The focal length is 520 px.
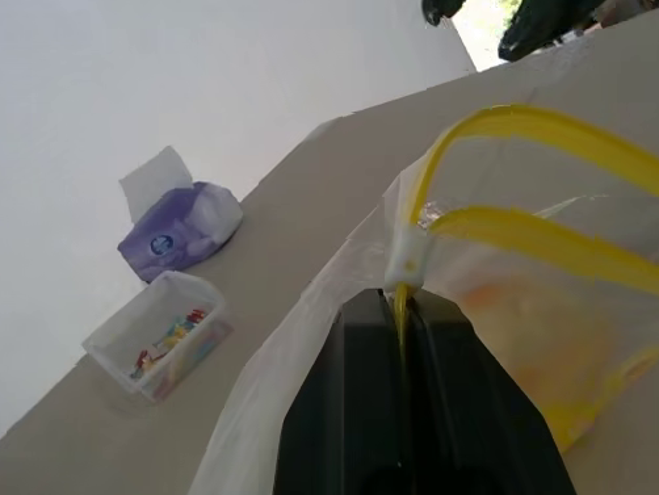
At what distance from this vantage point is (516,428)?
2.46 inches

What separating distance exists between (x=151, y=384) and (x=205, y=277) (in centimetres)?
16.9

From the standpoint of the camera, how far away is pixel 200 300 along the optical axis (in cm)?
48.1

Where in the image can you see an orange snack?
(540, 326)

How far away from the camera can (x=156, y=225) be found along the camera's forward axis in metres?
0.615

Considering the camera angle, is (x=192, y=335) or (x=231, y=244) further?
(x=231, y=244)

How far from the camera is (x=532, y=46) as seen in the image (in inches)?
4.92

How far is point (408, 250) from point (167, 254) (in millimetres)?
556

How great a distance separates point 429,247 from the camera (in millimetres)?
100

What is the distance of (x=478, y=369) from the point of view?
0.225 ft

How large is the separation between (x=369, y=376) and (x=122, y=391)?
44.0cm

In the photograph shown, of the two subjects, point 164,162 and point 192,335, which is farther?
point 164,162

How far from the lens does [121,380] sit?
41.8 centimetres

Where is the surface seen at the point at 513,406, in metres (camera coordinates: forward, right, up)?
(0.065, 0.024, -0.020)

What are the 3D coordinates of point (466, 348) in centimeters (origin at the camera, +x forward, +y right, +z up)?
(7.2, 1.9, -1.4)

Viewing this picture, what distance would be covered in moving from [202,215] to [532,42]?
525mm

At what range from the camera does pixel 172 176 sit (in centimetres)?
61.8
